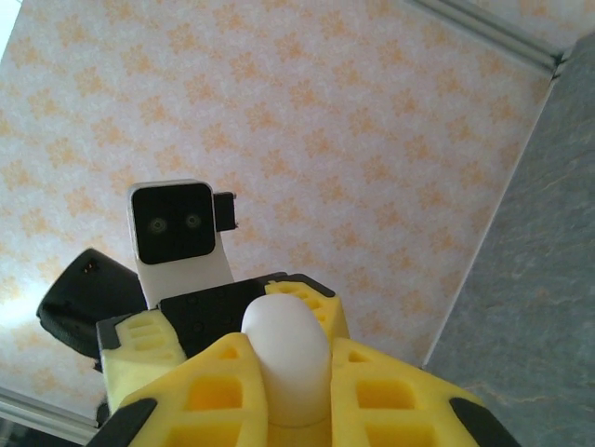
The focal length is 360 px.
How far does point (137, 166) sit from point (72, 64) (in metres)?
0.215

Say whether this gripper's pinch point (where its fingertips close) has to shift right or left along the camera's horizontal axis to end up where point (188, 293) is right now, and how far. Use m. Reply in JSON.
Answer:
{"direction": "left", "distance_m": 0.060}

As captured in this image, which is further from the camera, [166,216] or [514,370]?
[514,370]

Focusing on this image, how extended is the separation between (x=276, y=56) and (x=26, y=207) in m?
0.552

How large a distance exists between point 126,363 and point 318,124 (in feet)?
2.048

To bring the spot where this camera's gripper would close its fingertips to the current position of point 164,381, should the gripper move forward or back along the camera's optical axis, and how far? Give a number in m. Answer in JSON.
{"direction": "back", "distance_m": 0.024}

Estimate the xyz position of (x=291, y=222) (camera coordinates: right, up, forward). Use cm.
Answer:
(-1.9, -0.3, 71.2)

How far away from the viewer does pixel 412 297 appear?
74.2 cm

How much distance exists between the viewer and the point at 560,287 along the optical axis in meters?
0.454

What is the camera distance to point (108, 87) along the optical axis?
66.9cm

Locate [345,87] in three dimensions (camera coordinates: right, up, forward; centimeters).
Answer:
(8.5, 25.6, 69.7)

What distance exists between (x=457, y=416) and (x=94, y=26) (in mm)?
819

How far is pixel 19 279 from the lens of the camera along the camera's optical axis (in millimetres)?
692

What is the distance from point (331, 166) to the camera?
2.325 ft

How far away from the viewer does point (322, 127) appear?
27.61 inches

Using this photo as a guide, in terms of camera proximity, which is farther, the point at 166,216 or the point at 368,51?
the point at 368,51

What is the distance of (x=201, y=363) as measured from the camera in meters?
0.076

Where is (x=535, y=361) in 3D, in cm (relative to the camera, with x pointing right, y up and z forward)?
(28.9, -17.4, 44.3)

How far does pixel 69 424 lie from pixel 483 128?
1005mm

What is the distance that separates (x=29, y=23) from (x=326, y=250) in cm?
68.6

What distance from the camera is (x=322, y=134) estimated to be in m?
0.703

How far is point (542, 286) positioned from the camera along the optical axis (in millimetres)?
481

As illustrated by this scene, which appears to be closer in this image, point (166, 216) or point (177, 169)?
point (166, 216)

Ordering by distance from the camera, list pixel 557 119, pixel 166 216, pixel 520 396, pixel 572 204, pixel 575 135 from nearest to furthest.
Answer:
pixel 166 216, pixel 520 396, pixel 572 204, pixel 575 135, pixel 557 119

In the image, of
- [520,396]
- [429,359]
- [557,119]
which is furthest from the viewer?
[429,359]

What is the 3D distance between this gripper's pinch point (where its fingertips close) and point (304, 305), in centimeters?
1.3

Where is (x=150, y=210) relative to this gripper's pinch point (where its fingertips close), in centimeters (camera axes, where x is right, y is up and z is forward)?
(-7.7, 4.0, 9.0)
